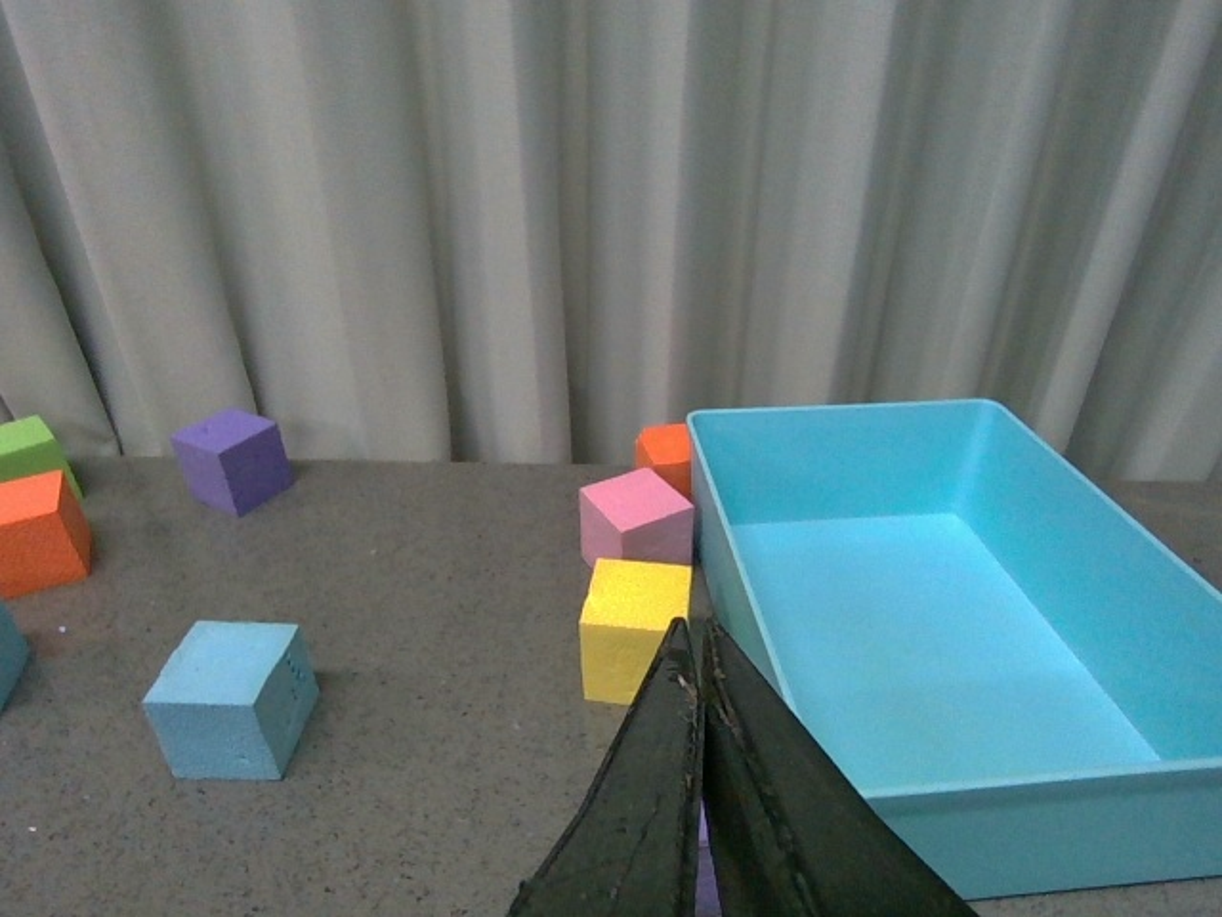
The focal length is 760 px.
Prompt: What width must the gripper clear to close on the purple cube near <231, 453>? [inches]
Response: Somewhere near 3.3 inches.

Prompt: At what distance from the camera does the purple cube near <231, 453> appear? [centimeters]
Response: 60.8 centimeters, roughly.

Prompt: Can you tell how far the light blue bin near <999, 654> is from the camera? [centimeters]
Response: I'd say 48.3 centimeters.

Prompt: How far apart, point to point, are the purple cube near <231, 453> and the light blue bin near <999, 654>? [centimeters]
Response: Best guess: 58.2 centimeters.

